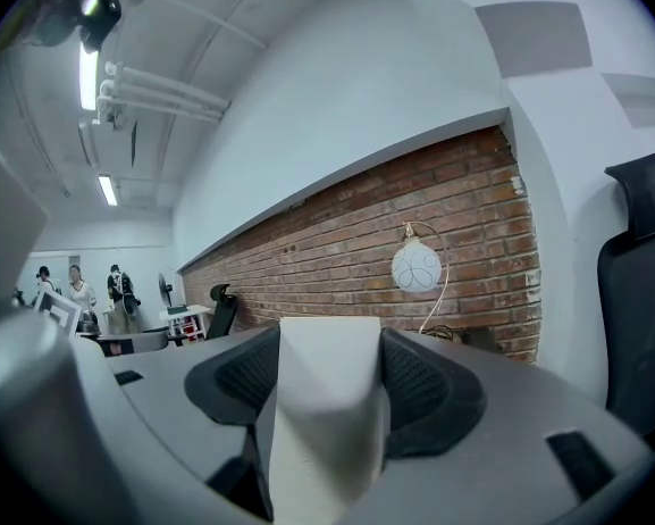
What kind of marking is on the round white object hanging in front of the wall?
It has a pattern of thin, dark curved lines.
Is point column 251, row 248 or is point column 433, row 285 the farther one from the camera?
Point column 251, row 248 is more distant.
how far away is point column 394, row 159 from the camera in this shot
Approximately 58.1 centimeters.
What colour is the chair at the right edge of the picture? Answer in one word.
Black
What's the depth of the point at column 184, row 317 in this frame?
About 177.0 centimeters.
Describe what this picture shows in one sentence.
A wide-angle view past a gripper shows a room with a long strip of exposed brick set in a pale wall, a hanging round lamp, office chairs, and a few people in the background on the left.
